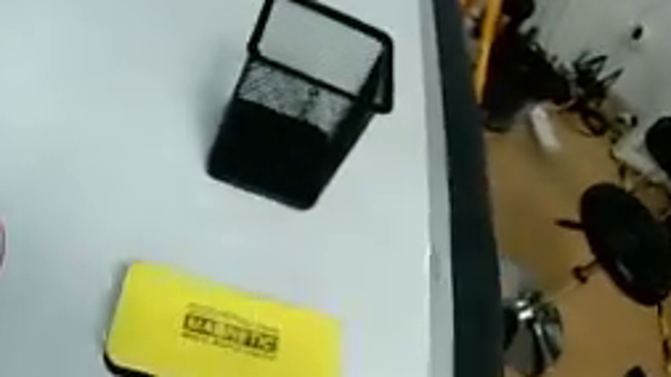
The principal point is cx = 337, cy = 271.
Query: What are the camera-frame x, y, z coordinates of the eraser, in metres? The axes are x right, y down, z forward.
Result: (-0.049, 0.033, 0.252)
